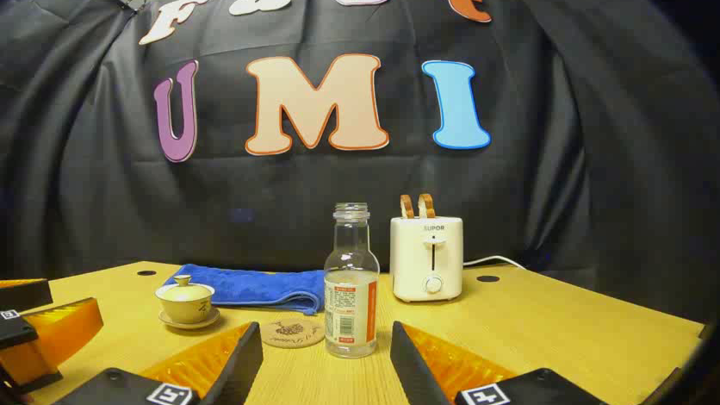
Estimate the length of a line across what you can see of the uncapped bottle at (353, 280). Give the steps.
Real size ≈ 5.8 cm
Opposite edges: (325, 279), (378, 281)
Apparent size = √((378 − 325)² + (281 − 279)²) = 53 px
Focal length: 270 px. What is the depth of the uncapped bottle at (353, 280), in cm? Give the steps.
Distance from the camera = focal length × real size ÷ apparent size = 270 × 5.8 ÷ 53 = 29.5 cm
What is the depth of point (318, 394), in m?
0.209
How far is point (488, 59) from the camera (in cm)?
63.8
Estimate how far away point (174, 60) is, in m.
0.682
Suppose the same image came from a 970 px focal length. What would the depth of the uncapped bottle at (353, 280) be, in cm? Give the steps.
Distance from the camera = focal length × real size ÷ apparent size = 970 × 5.8 ÷ 53 = 106.2 cm
